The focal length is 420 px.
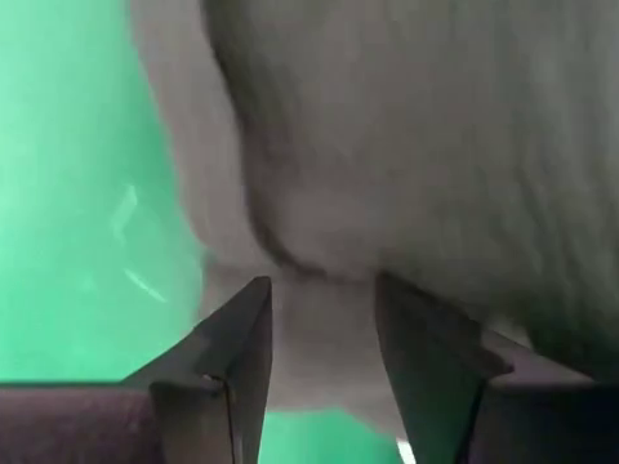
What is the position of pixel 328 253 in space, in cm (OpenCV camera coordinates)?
(0.5, 0.6, 11.5)

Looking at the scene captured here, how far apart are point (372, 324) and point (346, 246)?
2.3cm

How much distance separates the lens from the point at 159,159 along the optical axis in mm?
135

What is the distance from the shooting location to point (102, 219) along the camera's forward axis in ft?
0.457

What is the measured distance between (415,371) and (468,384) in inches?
0.75

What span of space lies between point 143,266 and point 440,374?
0.111m

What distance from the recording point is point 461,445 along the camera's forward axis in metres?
0.068

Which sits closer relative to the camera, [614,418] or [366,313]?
[614,418]

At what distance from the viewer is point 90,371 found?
0.519ft

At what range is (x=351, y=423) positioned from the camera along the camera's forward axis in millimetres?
183

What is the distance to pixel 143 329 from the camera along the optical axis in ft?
0.509

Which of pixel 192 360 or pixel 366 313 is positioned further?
pixel 366 313

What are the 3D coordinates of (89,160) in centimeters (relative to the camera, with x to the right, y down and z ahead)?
(-7.2, -2.3, 13.2)

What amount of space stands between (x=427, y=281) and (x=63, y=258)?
0.121 metres

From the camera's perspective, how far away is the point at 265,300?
0.087 metres

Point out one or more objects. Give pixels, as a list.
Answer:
- shirt [314, 279]

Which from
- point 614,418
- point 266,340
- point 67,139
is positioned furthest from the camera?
point 67,139

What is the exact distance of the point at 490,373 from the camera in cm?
6.2
